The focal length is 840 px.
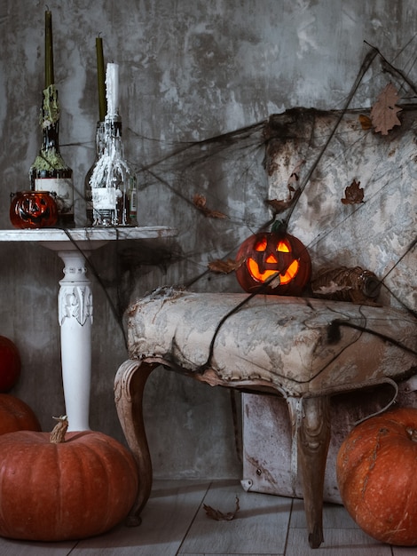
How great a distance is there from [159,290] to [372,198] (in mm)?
734

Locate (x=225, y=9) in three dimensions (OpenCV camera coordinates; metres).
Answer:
(0.06, -0.92, 2.89)

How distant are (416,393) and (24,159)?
1574 mm

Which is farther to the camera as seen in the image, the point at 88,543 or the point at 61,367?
the point at 61,367

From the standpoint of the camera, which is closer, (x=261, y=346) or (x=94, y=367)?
(x=261, y=346)

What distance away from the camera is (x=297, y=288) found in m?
2.52

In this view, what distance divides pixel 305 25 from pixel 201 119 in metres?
0.47

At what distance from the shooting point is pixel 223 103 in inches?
114

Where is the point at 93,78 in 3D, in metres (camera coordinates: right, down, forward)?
(-0.40, -0.70, 2.97)

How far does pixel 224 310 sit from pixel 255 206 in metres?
0.73

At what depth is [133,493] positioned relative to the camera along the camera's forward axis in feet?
7.71

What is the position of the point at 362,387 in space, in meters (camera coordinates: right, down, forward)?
(0.40, 0.29, 2.20)

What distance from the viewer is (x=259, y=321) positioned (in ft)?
7.11

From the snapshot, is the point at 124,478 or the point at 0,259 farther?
the point at 0,259

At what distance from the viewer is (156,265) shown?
2957 millimetres

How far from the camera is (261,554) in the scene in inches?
84.4

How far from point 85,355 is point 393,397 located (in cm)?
95

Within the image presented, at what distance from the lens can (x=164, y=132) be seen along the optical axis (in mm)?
2943

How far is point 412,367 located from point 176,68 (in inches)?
52.2

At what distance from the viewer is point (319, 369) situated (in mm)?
2059

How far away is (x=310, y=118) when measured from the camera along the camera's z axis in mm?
2777
